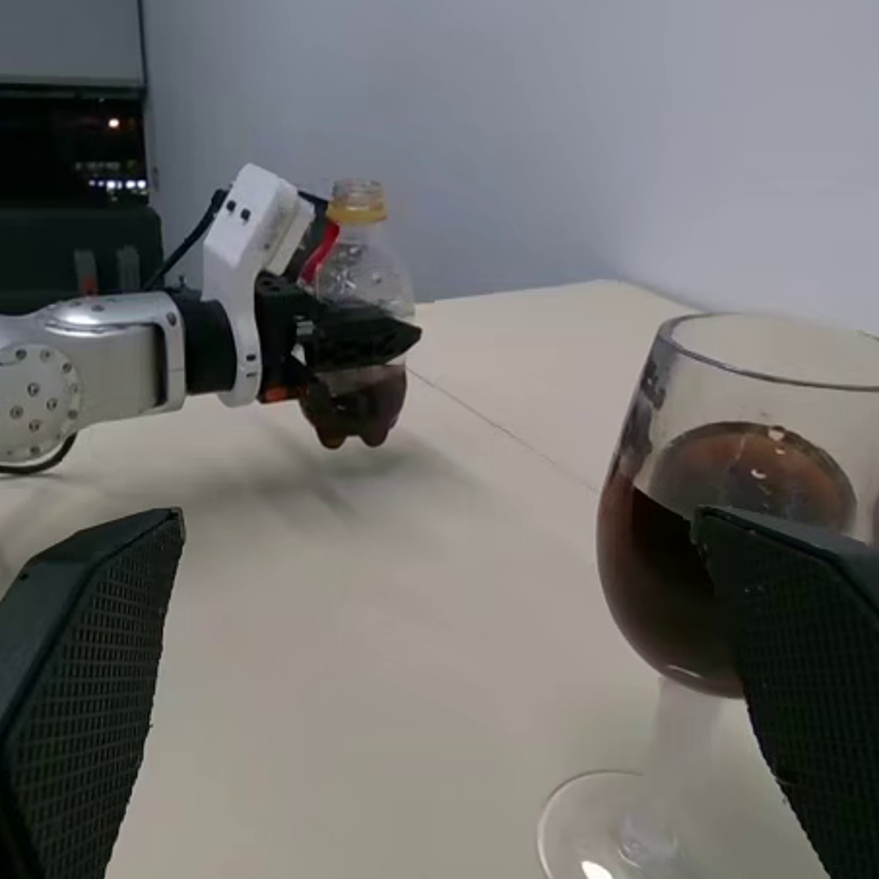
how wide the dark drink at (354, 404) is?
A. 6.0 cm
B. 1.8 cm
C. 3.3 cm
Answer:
A
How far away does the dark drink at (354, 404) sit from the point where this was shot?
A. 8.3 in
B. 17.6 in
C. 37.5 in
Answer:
B
